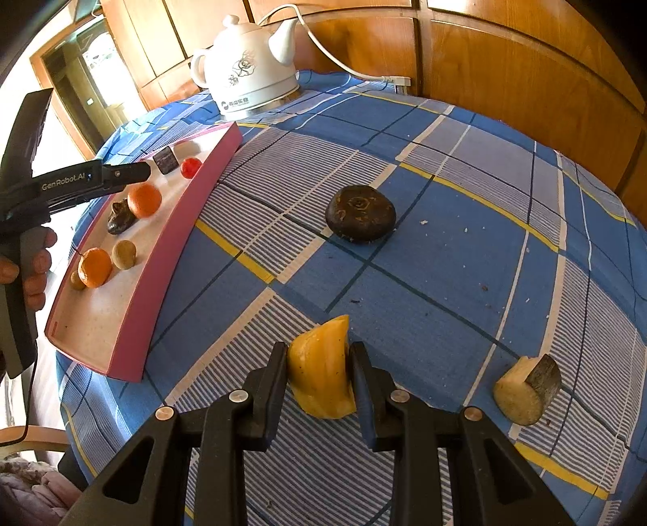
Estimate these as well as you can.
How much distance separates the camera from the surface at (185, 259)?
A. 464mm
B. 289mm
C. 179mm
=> C
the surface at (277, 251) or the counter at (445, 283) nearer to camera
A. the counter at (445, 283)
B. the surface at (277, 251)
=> A
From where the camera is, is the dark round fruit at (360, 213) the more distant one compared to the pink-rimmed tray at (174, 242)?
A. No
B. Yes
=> A
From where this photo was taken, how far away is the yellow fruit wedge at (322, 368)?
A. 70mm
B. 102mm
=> B
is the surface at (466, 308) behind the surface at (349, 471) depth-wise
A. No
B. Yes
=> B
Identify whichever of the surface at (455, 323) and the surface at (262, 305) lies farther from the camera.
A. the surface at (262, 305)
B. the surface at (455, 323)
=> A
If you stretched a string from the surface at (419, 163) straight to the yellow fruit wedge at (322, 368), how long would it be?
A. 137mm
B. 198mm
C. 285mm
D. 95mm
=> B
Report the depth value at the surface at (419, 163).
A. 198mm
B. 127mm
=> A
